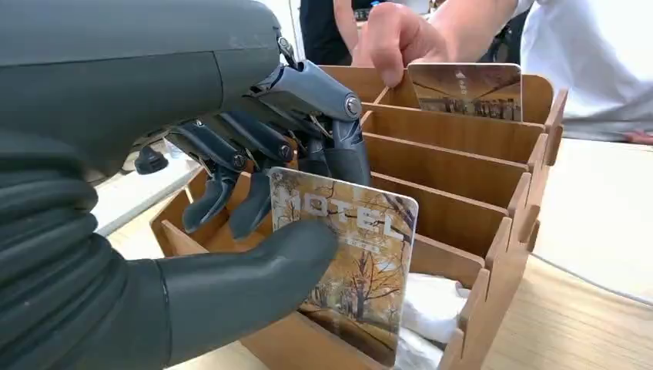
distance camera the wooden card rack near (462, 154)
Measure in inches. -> 6.2 in
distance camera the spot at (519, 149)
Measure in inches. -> 6.3 in
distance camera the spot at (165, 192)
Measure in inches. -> 15.0 in
